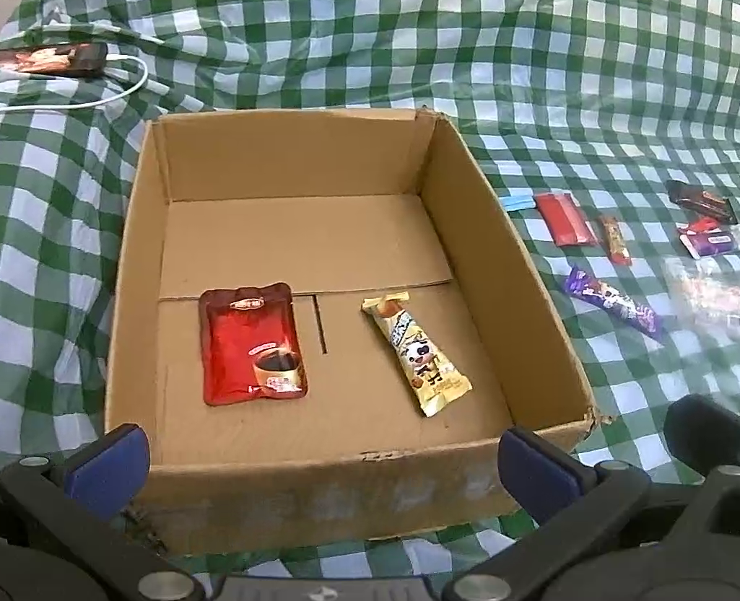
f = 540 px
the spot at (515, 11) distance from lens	65.7 cm
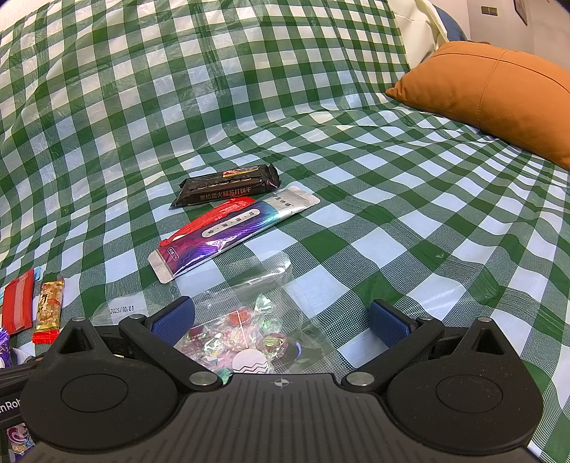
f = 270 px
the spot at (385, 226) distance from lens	21.2 cm
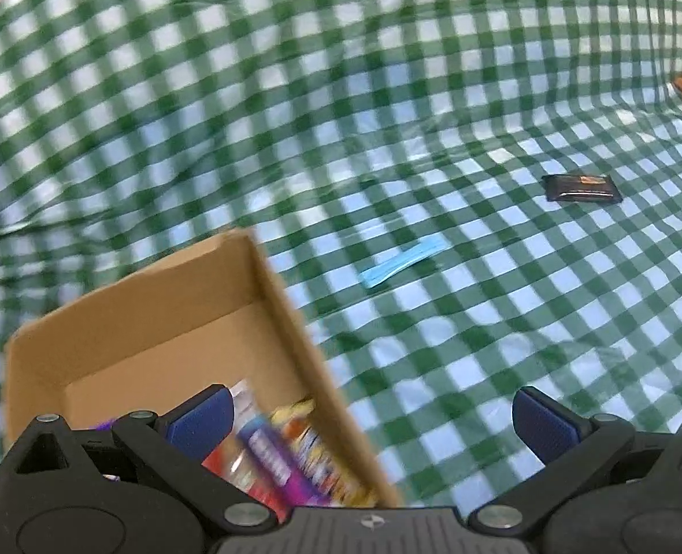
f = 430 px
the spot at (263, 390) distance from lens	39.3 cm
